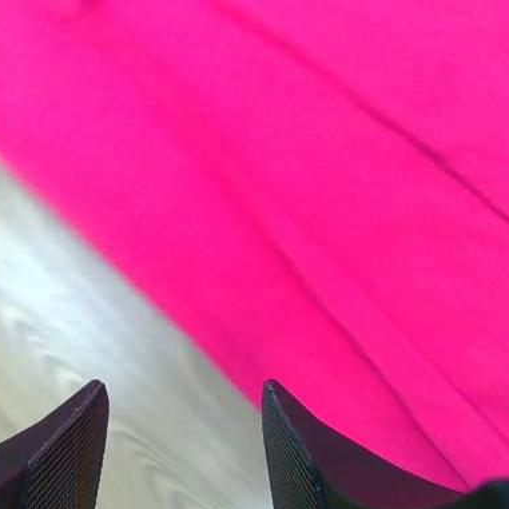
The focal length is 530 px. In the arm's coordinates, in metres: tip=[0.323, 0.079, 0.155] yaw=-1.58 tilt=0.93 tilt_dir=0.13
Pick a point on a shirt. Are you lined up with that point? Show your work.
Shirt: pixel (373, 174)
Going straight down, the gripper lands at: (240, 371)
Gap right in the image ≈ 0.072 m
Gap up in the image ≈ 0.103 m
Image right, in the arm's axes = (cos(yaw), sin(yaw)) = (cos(-1.58), sin(-1.58)) = (-0.009, -1.000)
Image up, in the arm's axes = (-sin(yaw), cos(yaw)) = (1.000, -0.009)
Move = gap right · image right + gap up · image up = 0.072 · (-0.009, -1.000) + 0.103 · (1.000, -0.009) = (0.102, -0.073) m
Target = tip + move = (0.323, 0.079) + (0.102, -0.073) = (0.425, 0.006) m
Distance to move = √(0.102² + (-0.073)²) = 0.125 m
Lined up (within 0.02 m)? 0.125 ≥ 0.02, so no
